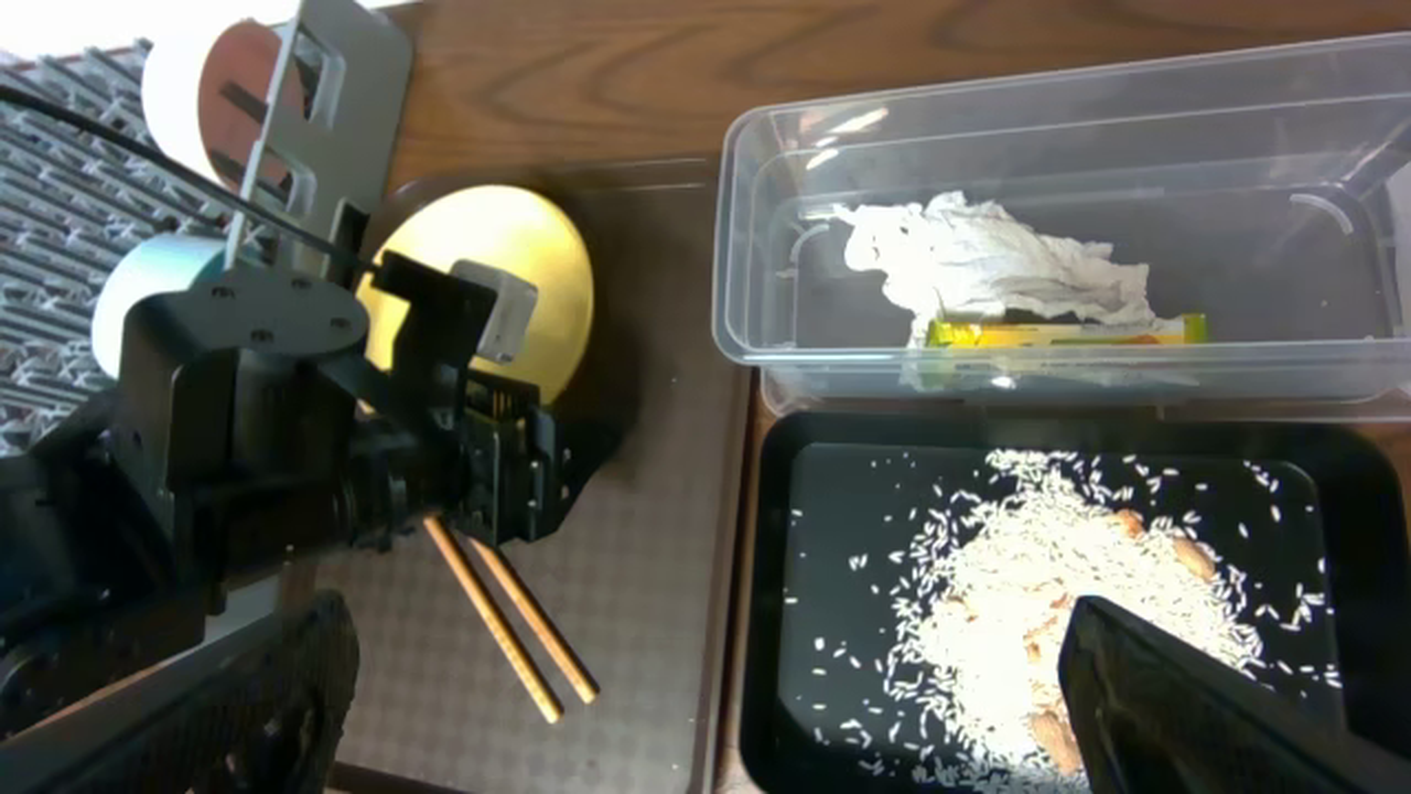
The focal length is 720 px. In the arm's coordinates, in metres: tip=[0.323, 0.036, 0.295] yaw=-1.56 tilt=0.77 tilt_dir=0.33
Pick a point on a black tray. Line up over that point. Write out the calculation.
Black tray: at (825, 484)
Going straight down, the gripper lands at: (868, 625)
Offset right in the image ≈ -0.019 m
Offset up in the image ≈ 0.074 m
Image right, in the arm's axes = (cos(yaw), sin(yaw)) = (cos(-1.56), sin(-1.56)) = (0.011, -1.000)
Image up, in the arm's axes = (-sin(yaw), cos(yaw)) = (1.000, 0.011)
Move = offset right × image right + offset up × image up = -0.019 × (0.011, -1.000) + 0.074 × (1.000, 0.011) = (0.074, 0.020) m
New position = tip + move = (0.323, 0.036) + (0.074, 0.020) = (0.397, 0.056) m
Distance to move = √(0.074² + 0.020²) = 0.077 m
Lined up before the move (within 0.02 m)? 0.077 ≥ 0.02, so no
